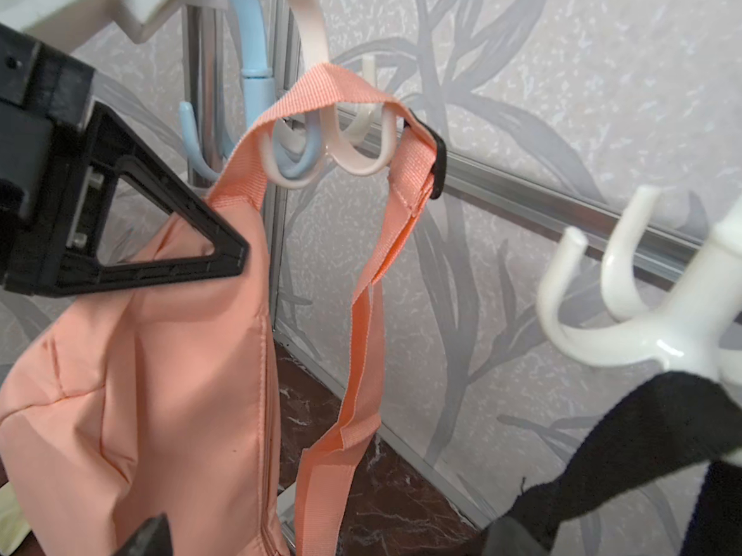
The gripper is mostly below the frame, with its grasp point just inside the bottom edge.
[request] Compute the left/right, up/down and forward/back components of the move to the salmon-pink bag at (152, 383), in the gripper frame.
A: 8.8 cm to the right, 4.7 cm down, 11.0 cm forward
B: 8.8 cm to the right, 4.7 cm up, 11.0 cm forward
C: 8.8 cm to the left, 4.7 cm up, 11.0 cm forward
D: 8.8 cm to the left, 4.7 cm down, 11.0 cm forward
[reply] D
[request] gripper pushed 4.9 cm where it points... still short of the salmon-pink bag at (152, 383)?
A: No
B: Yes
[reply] B
